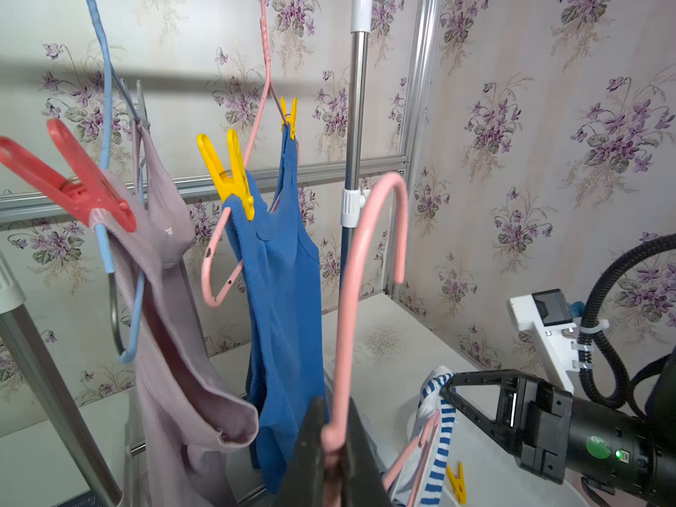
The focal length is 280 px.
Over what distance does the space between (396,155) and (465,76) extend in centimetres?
22.7

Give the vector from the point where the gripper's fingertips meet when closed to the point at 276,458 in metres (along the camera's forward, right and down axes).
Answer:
(0.270, -0.077, 0.196)

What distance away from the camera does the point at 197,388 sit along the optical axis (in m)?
0.219

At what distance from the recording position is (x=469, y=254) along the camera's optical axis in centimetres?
72.4

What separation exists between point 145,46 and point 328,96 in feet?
1.145

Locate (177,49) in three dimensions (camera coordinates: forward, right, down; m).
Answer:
(0.468, -0.269, -0.321)

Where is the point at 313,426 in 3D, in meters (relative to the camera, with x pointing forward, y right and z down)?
(0.079, -0.007, 0.044)

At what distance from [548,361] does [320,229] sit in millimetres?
578

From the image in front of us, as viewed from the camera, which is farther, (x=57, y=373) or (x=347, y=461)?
(x=57, y=373)

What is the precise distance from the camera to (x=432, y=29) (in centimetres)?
66.8

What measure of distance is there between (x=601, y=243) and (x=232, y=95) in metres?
0.717

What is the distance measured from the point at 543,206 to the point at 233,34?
66.2 cm

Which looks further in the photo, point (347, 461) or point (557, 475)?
point (557, 475)

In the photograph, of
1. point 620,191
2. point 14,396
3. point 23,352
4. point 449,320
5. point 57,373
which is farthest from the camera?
point 449,320

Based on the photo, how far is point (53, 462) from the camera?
465mm

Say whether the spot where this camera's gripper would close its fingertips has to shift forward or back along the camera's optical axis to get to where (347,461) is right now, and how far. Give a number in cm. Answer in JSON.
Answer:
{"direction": "back", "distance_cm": 2.8}

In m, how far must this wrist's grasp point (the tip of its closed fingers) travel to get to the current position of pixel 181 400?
0.155

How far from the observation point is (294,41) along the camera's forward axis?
22.10 inches

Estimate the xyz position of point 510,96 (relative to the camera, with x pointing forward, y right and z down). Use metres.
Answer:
(0.576, 0.347, -0.298)

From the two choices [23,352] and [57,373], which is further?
[57,373]

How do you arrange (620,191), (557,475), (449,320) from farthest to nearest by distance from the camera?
(449,320) → (620,191) → (557,475)

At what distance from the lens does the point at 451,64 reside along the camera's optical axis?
2.158 ft

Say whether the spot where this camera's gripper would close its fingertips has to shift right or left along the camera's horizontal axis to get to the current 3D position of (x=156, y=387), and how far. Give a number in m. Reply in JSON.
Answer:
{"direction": "left", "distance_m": 0.120}

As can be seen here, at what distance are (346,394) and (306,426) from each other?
14mm

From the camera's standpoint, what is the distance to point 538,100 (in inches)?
21.21

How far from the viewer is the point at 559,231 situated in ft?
1.821

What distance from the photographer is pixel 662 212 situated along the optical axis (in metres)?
0.440
